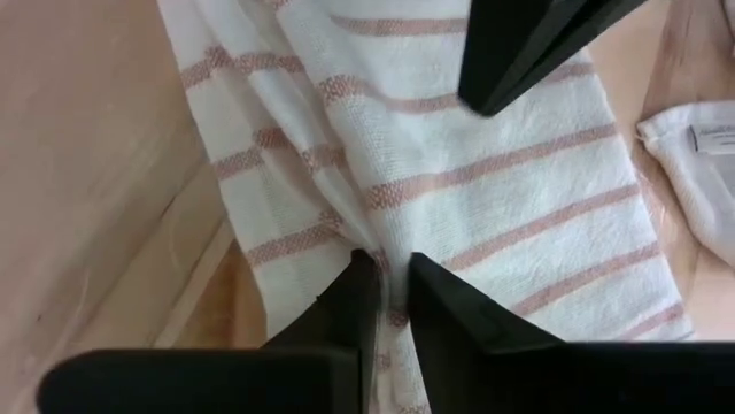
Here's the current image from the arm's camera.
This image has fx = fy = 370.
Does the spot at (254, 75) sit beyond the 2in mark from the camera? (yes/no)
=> yes
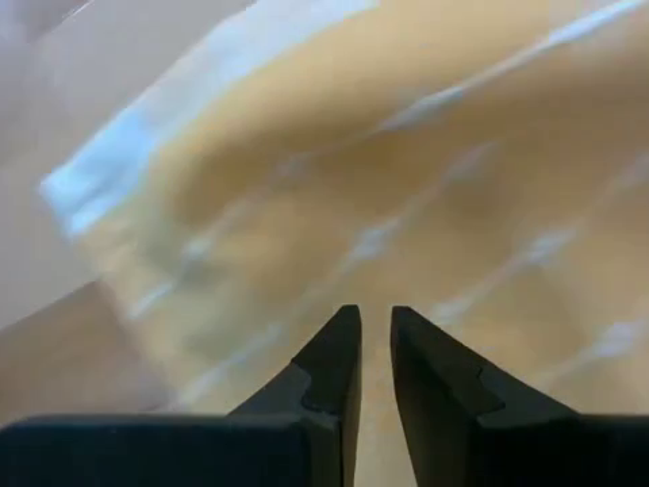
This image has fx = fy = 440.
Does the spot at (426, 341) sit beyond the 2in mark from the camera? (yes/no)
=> yes
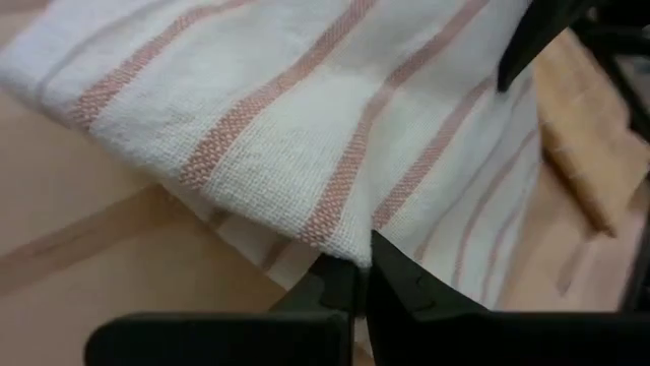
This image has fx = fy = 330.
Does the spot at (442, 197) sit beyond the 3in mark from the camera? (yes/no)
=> yes
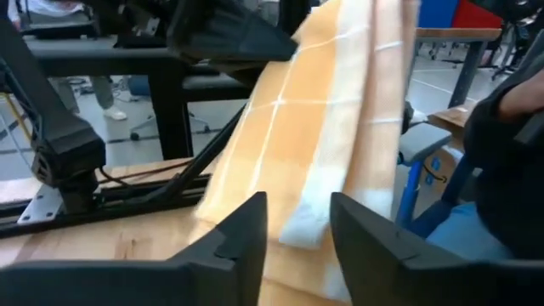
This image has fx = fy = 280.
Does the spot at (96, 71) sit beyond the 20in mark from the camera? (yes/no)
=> yes
